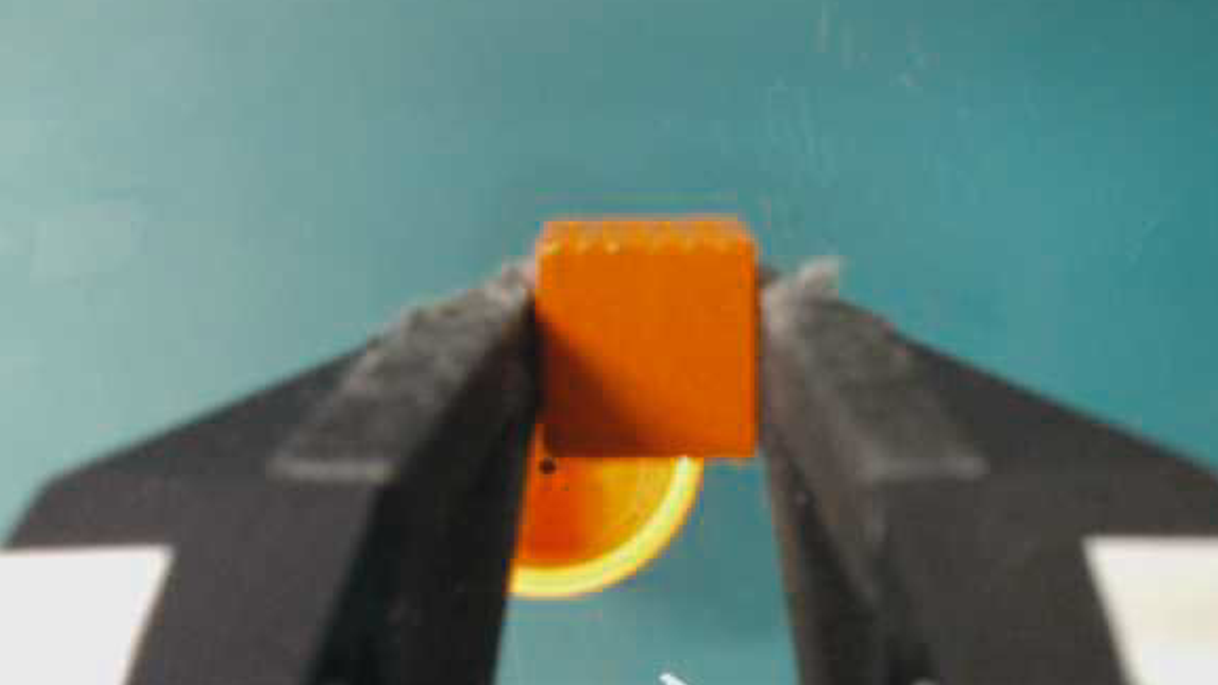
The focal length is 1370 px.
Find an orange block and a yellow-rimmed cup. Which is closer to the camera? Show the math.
Orange block: pixel (645, 336), depth ≈ 13.7 cm
Yellow-rimmed cup: pixel (610, 525), depth ≈ 27.8 cm
Compare the depths: 13.7 < 27.8
Closer to the camera: orange block
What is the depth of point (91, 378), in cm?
30.6
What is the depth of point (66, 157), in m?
0.317
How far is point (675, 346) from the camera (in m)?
0.138
